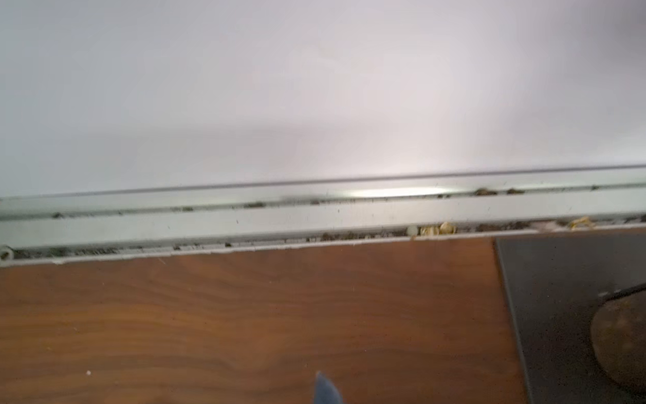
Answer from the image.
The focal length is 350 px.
I'd like the distance from the camera to pixel x=18, y=195. Give it in m.
0.258
Tell me the distance from the viewpoint to pixel x=468, y=327. Give it in m.
0.220
From this vantage point, how far off is pixel x=562, y=224 (m)?
0.251
